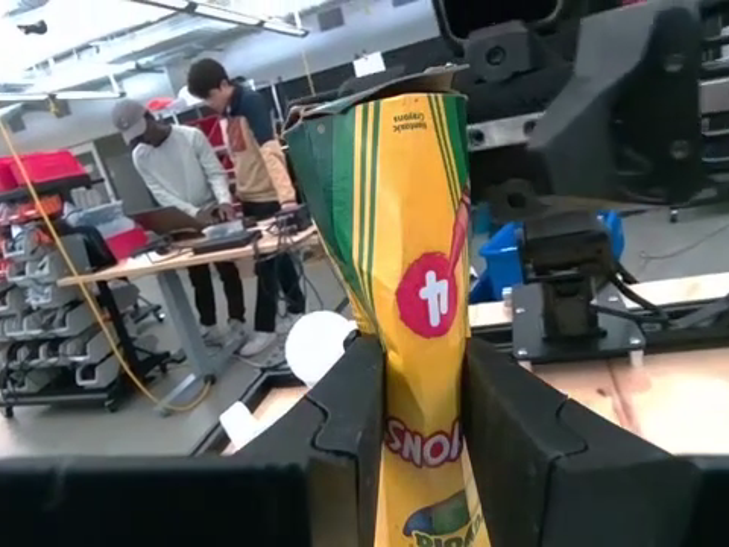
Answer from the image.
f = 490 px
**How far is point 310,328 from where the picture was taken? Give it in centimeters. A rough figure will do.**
I'd say 38 cm.

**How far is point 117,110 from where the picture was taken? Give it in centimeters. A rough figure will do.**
I'd say 263 cm.

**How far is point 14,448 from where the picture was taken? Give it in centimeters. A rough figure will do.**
I'd say 246 cm.

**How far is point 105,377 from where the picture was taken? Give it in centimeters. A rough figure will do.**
I'd say 261 cm.

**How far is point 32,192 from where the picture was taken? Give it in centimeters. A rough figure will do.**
I'd say 213 cm.

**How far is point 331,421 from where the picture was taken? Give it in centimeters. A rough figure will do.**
I'd say 7 cm.

